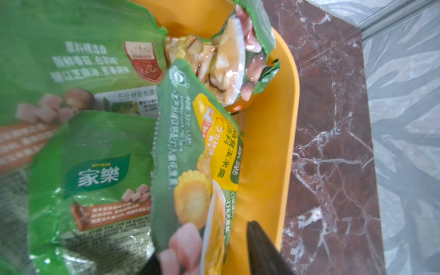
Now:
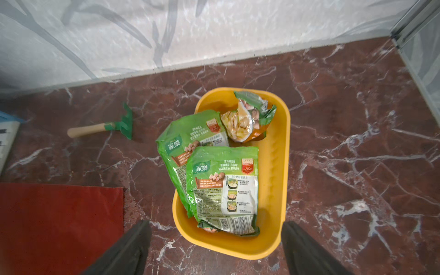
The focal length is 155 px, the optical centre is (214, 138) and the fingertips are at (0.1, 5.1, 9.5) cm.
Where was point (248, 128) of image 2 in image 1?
[230, 92]
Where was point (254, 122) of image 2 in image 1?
[246, 85]
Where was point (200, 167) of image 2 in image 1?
[95, 175]
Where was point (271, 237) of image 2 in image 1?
out of view
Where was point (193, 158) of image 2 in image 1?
[67, 148]
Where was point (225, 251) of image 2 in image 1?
out of view
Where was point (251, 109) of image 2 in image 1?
[255, 51]
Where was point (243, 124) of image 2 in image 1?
[221, 79]
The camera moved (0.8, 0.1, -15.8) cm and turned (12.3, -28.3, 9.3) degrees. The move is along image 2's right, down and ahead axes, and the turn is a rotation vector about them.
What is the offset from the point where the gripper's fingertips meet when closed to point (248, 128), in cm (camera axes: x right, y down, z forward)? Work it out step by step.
In image 1: (230, 92)
Lens distortion: small
With the camera's turn undone = (230, 92) rotated by (-12.3, 28.3, -9.3) degrees = (309, 113)
Disparity in x = 309 - 248 = 61 px
Pixels from centre = 309 - 214 = 95 px
Depth = (focal length × move right - pixels from centre × move ahead) / disparity = (155 × 0.8 - 95 × (-15.8)) / 61 = (124 - (-1501)) / 61 = 1625 / 61 = 26.6 cm
Right of the camera = (x - centre x) × depth / focal length = (248 - 214) × 26.6 / 155 = 5.8 cm
Down from the camera = (y - centre y) × depth / focal length = (128 - 138) × 26.6 / 155 = -1.7 cm
Offset = (right, down, depth) - fingertips = (5.8, -1.7, 26.6) - (0.1, 5.1, 9.5) = (5.7, -6.8, 17.1) cm
Would closing now pinch that exact spot? no
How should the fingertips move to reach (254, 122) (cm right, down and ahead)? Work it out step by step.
In image 1: (246, 85)
Lens distortion: small
With the camera's turn undone = (246, 85) rotated by (-12.3, 28.3, -9.3) degrees = (329, 100)
Disparity in x = 329 - 254 = 75 px
Pixels from centre = 329 - 214 = 115 px
Depth = (focal length × move right - pixels from centre × move ahead) / disparity = (155 × 0.8 - 115 × (-15.8)) / 75 = (124 - (-1817)) / 75 = 1941 / 75 = 25.9 cm
Right of the camera ≈ 6.6 cm
Down from the camera ≈ -2.5 cm
Offset = (right, down, depth) - fingertips = (6.6, -2.5, 25.9) - (0.1, 5.1, 9.5) = (6.5, -7.6, 16.4) cm
Would closing now pinch that exact spot? no
